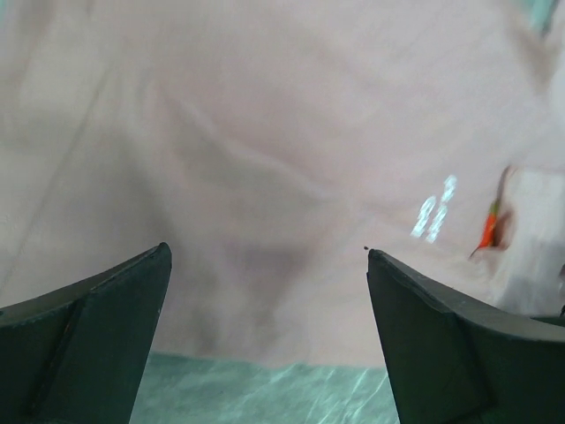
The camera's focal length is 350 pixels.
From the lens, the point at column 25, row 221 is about 0.16 meters away.
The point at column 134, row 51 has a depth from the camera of 0.17 meters.
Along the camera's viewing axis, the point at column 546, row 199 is 0.40 meters out.
